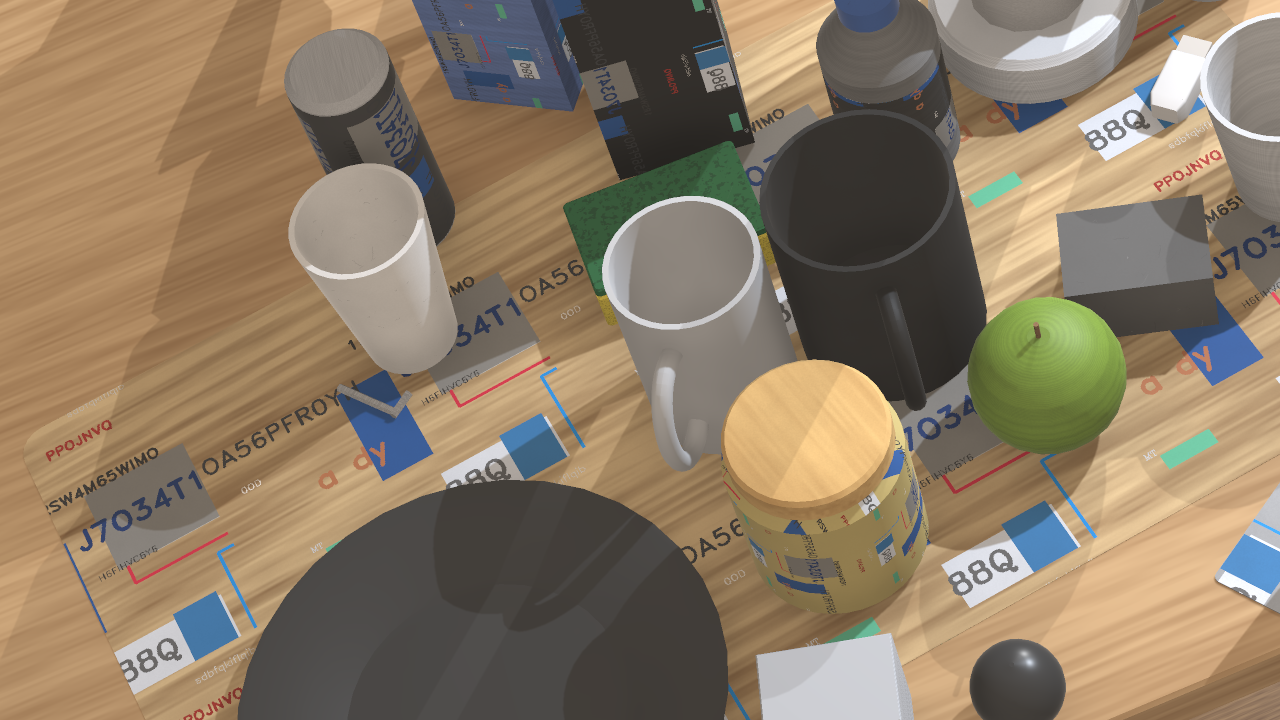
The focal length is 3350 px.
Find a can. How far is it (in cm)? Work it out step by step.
Position in the image: (364, 115)
Edges: (322, 165), (418, 122)
Span in the image = √((418 − 322)² + (165 − 122)²) = 105 px
Physical span ≈ 5.2 cm
Distance = focal length × physical span ÷ span in the image = 3350 × 5.2 ÷ 105 = 165.9 cm
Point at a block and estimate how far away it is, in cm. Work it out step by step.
Position in the image: (1140, 265)
Edges: (1062, 278), (1210, 259)
Span in the image = √((1210 − 1062)² + (278 − 259)²) = 149 px
Physical span ≈ 6.9 cm
Distance = focal length × physical span ÷ span in the image = 3350 × 6.9 ÷ 149 = 155.1 cm
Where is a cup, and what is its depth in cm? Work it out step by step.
Position in the image: (363, 238)
Edges: (323, 177), (451, 347)
Span in the image = √((451 − 323)² + (347 − 177)²) = 213 px
Physical span ≈ 11.1 cm
Distance = focal length × physical span ÷ span in the image = 3350 × 11.1 ÷ 213 = 174.6 cm
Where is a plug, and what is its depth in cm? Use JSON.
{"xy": [1179, 80], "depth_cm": 166.3}
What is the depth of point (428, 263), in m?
1.626
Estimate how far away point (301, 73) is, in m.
1.630
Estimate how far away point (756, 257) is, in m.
1.541
